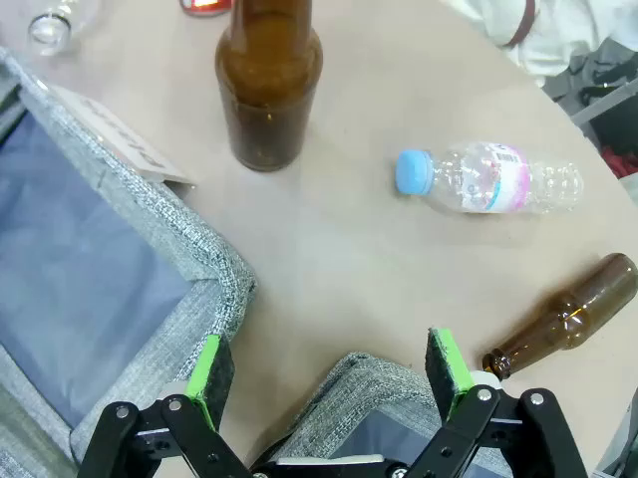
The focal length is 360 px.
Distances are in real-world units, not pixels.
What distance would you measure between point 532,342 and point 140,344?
11.71 inches

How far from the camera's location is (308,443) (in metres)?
0.169

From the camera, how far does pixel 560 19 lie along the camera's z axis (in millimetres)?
333

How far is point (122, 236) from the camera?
237 millimetres

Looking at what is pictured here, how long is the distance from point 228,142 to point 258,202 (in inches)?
2.12

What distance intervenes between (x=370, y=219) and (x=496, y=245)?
0.118m

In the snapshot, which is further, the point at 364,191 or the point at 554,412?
the point at 364,191

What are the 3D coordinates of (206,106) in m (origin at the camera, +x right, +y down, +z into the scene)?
(-0.090, -0.114, 0.265)

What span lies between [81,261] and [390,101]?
0.928 feet

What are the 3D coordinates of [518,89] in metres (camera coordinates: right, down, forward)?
(0.213, -0.169, 0.317)

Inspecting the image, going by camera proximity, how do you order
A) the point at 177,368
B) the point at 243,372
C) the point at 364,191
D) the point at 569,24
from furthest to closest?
the point at 569,24, the point at 364,191, the point at 243,372, the point at 177,368

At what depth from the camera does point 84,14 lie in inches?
10.19

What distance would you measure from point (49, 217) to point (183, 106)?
14.3cm

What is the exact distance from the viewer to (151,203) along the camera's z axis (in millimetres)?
158

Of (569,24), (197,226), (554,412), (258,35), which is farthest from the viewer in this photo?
(569,24)

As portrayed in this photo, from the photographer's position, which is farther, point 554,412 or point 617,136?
point 617,136

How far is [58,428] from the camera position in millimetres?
202

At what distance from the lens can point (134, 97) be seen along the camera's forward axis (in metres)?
0.257

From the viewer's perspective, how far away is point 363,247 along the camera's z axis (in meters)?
0.269

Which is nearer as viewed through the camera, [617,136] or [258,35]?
[258,35]

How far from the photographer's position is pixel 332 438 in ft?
0.539

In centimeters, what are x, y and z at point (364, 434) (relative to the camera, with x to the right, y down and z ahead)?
(3.4, 14.2, 24.6)

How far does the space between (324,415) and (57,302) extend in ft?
0.694
